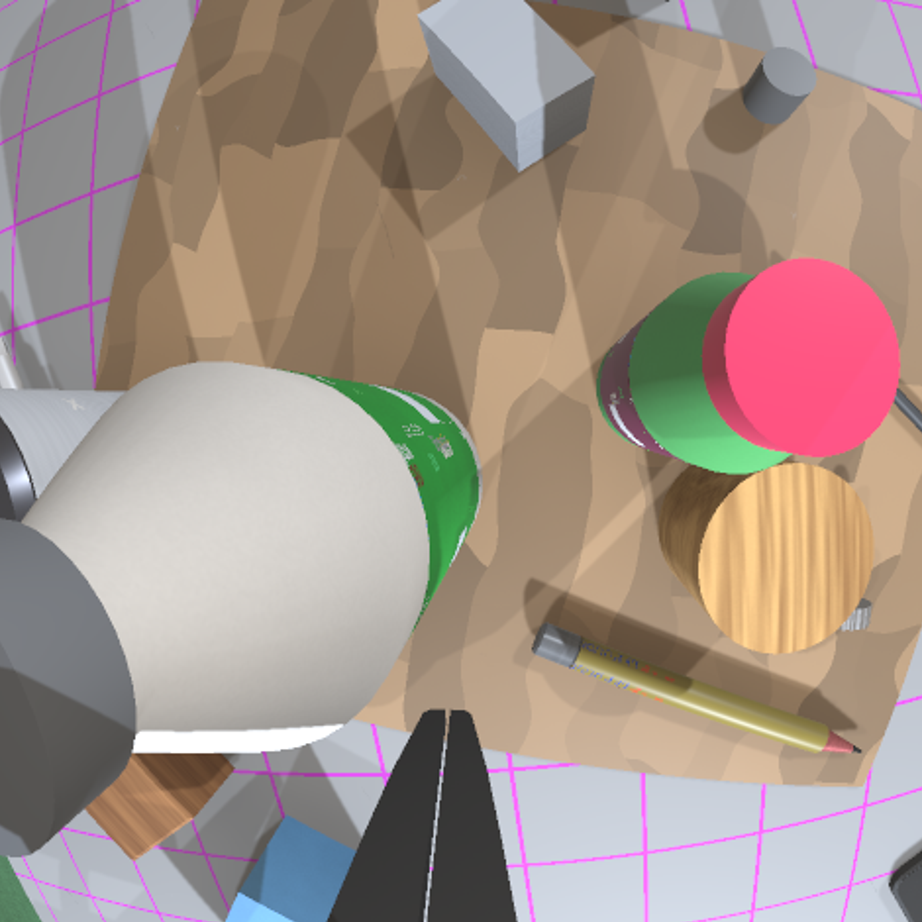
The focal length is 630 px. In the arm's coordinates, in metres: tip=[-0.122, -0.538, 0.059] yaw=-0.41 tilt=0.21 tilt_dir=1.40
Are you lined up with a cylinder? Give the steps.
Cylinder: at (769, 552)
Going straight down, the gripper lands at: (488, 577)
Error right in the picture ≈ 0.080 m
Error up in the picture ≈ 0.023 m
Picture right, in the arm's axes = (cos(yaw), sin(yaw)) = (cos(-0.41), sin(-0.41)) = (0.917, -0.399)
Picture up, in the arm's axes = (-sin(yaw), cos(yaw)) = (0.399, 0.917)
Move = error right × picture right + error up × picture up = 0.080 × (0.917, -0.399) + 0.023 × (0.399, 0.917) = (0.083, -0.011) m
Goal = tip + move = (-0.122, -0.538) + (0.083, -0.011) = (-0.039, -0.549) m
Length of the move = √(0.083² + (-0.011)²) = 0.084 m
Lined up (within 0.02 m)? 0.084 ≥ 0.02, so no
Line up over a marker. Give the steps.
Marker: at (683, 691)
Going straight down, the gripper lands at: (488, 577)
Error right in the picture ≈ 0.071 m
Error up in the picture ≈ -0.039 m
Picture right, in the arm's axes = (cos(yaw), sin(yaw)) = (cos(-0.41), sin(-0.41)) = (0.917, -0.399)
Picture up, in the arm's axes = (-sin(yaw), cos(yaw)) = (0.399, 0.917)
Move = error right × picture right + error up × picture up = 0.071 × (0.917, -0.399) + (-0.039) × (0.399, 0.917) = (0.050, -0.064) m
Goal = tip + move = (-0.122, -0.538) + (0.050, -0.064) = (-0.072, -0.602) m
Length of the move = √(0.050² + (-0.064)²) = 0.081 m
Lined up before moving (within 0.02 m)? 0.081 ≥ 0.02, so no
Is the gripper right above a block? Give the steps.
Block: at (289, 887)
Going straight down, the gripper lands at: (488, 577)
Error right in the picture ≈ -0.075 m
Error up in the picture ≈ -0.123 m
Picture right, in the arm's axes = (cos(yaw), sin(yaw)) = (cos(-0.41), sin(-0.41)) = (0.917, -0.399)
Picture up, in the arm's axes = (-sin(yaw), cos(yaw)) = (0.399, 0.917)
Move = error right × picture right + error up × picture up = -0.075 × (0.917, -0.399) + (-0.123) × (0.399, 0.917) = (-0.118, -0.083) m
Goal = tip + move = (-0.122, -0.538) + (-0.118, -0.083) = (-0.240, -0.621) m
Length of the move = √((-0.118)² + (-0.083)²) = 0.144 m
Lined up (within 0.02 m)? 0.144 ≥ 0.02, so no
